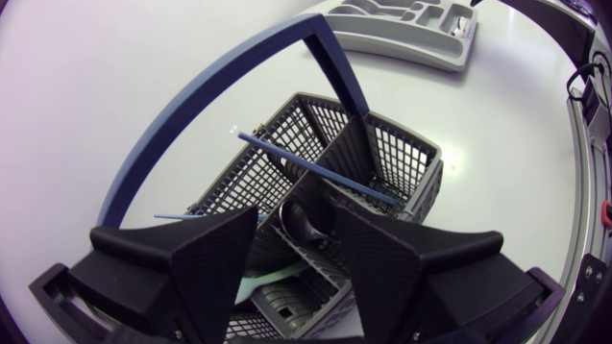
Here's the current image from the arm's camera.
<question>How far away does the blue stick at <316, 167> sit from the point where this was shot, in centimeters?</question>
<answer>15.1 cm</answer>
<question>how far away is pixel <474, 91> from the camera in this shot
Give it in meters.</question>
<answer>0.246 m</answer>
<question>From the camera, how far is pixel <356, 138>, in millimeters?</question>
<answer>181 mm</answer>
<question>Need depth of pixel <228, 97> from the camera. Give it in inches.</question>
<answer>20.2 in</answer>
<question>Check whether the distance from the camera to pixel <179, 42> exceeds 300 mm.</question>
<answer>yes</answer>
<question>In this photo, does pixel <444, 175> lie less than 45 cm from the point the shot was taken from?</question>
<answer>yes</answer>
